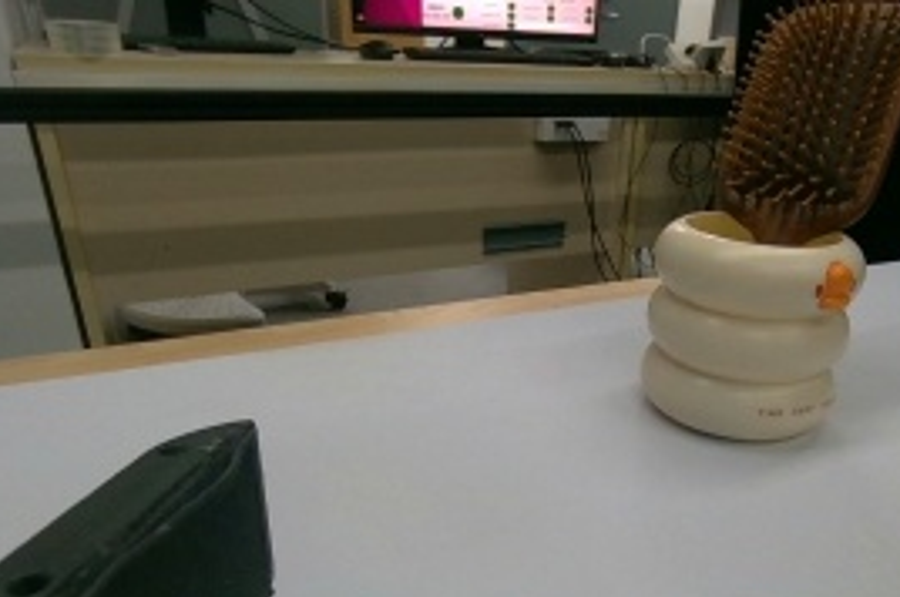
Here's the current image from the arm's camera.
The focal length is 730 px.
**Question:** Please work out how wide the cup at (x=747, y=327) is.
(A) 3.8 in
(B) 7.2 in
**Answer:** A

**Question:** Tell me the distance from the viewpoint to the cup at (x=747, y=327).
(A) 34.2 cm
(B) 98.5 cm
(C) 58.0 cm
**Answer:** A

